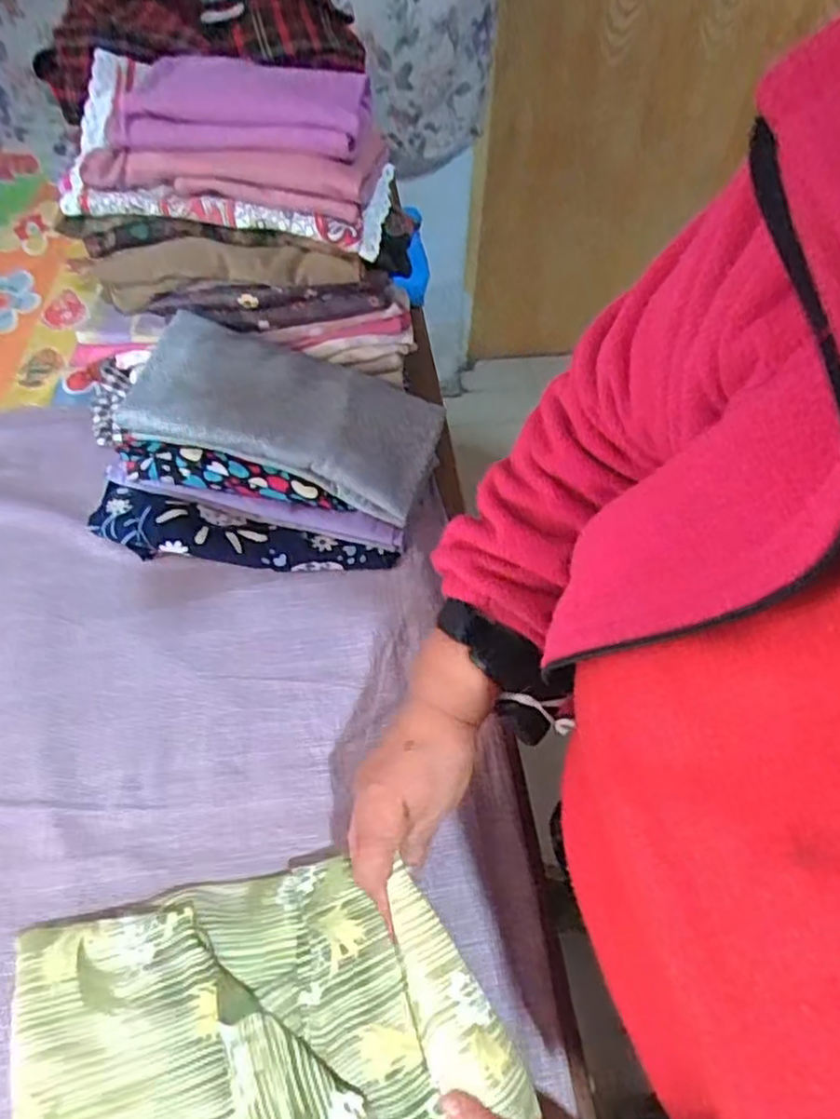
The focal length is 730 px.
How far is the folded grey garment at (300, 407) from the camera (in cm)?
75.5
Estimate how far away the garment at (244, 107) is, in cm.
75.6
